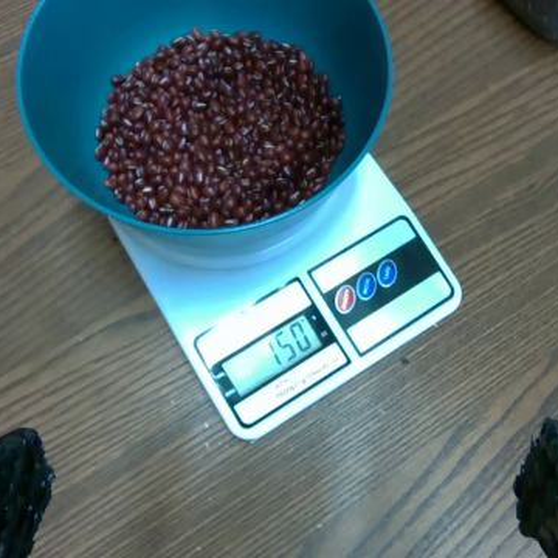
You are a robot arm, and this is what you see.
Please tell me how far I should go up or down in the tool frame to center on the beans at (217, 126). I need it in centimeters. up by 2.8cm
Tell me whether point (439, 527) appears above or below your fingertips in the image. below
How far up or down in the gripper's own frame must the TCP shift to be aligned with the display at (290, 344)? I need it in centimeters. down by 8.1cm
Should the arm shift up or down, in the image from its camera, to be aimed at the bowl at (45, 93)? up
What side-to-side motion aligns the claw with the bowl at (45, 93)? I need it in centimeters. left by 11.6cm
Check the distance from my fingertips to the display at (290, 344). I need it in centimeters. around 18.0cm
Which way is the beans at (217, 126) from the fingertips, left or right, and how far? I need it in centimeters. left by 4.1cm
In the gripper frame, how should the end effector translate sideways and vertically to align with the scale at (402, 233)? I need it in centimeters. right by 6.2cm, down by 3.2cm
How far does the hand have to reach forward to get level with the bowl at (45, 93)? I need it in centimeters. around 17.6cm
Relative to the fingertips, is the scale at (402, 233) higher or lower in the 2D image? higher
